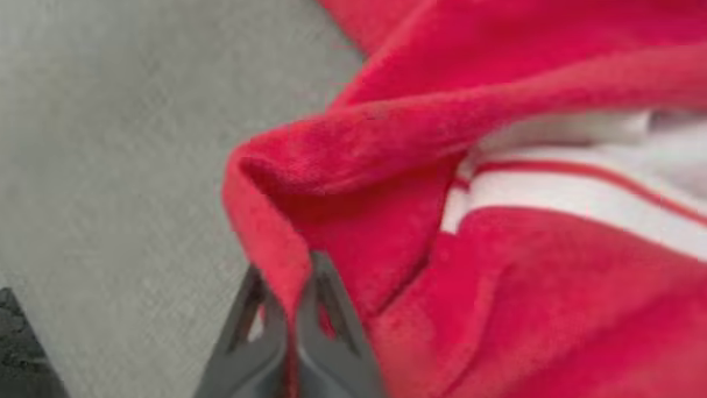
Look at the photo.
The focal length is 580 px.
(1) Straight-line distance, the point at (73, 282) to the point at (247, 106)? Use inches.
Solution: 3.8 in
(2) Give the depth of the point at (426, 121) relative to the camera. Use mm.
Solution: 150 mm
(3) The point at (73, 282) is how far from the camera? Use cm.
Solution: 21.1 cm
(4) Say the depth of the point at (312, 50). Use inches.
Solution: 8.5 in
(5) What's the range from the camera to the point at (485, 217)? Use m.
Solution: 0.168 m
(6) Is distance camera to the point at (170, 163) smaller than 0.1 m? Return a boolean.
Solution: False
